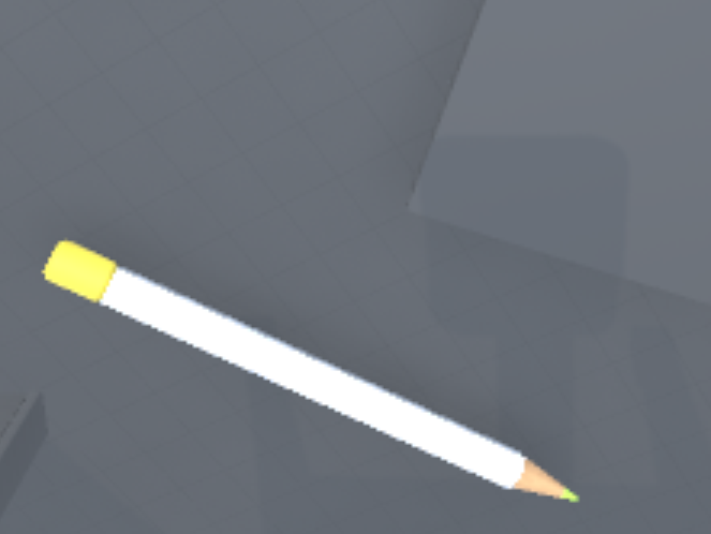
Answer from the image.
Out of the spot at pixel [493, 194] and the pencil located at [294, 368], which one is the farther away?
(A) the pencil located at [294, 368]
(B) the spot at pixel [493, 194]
A
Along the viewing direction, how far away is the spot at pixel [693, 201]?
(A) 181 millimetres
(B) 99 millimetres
A
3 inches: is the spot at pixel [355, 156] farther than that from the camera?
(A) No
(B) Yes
B
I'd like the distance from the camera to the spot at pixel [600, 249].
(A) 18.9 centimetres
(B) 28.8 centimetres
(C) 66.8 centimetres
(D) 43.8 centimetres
A
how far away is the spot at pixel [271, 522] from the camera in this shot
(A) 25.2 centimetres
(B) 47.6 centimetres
A
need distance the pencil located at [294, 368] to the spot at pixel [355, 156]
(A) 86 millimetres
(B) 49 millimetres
B
